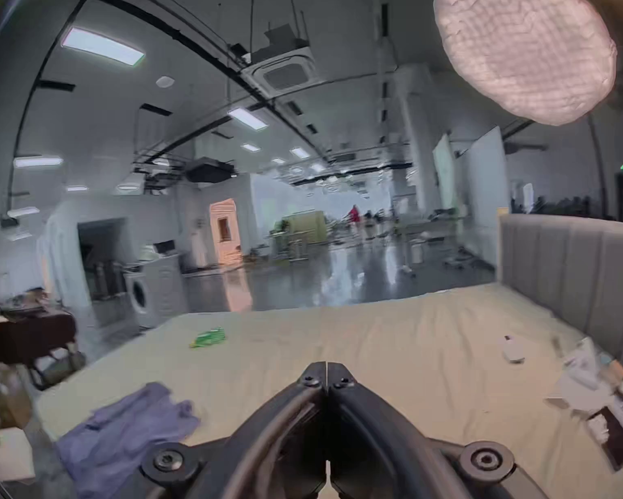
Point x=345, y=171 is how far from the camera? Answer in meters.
Its depth is about 7.30 metres.
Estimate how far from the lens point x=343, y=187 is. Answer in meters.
About 7.25 metres from the camera.
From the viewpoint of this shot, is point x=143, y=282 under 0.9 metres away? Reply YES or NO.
NO
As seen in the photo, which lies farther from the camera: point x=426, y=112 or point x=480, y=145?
Point x=426, y=112 is more distant.
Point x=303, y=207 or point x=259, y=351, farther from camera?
That's point x=303, y=207.
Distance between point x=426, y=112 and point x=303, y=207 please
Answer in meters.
Somewhere around 4.75 metres.
